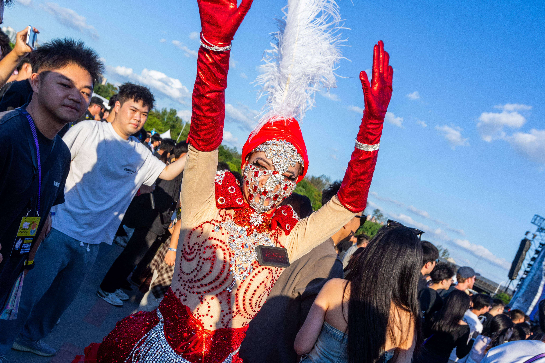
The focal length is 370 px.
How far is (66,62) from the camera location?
236cm

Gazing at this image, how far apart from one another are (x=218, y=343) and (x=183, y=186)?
761mm

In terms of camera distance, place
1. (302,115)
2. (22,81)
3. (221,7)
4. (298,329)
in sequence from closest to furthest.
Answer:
(221,7)
(302,115)
(298,329)
(22,81)

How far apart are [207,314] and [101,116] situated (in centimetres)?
1053

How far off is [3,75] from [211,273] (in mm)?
2471

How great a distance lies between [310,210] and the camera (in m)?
3.51

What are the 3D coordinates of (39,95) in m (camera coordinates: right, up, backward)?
(-1.36, 0.50, -2.21)

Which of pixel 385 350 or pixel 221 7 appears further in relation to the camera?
pixel 385 350

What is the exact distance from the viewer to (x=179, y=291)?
176 cm

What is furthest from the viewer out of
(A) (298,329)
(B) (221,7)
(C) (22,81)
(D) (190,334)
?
(C) (22,81)

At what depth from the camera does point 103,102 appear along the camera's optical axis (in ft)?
43.2

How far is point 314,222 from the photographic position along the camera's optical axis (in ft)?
6.36

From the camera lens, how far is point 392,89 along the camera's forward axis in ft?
5.89

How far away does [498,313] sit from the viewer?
518 cm

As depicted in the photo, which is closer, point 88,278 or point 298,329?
point 298,329

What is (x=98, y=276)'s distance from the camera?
208 inches

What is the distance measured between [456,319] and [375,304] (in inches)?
90.8

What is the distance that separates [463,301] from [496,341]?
86 cm

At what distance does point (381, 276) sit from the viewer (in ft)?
6.68

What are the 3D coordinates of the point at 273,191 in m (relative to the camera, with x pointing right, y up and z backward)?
(0.01, -0.05, -1.78)

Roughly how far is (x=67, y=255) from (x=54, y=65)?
5.36 feet

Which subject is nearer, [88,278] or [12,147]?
[12,147]

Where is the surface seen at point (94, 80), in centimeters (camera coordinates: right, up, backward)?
(-121, 68, -257)
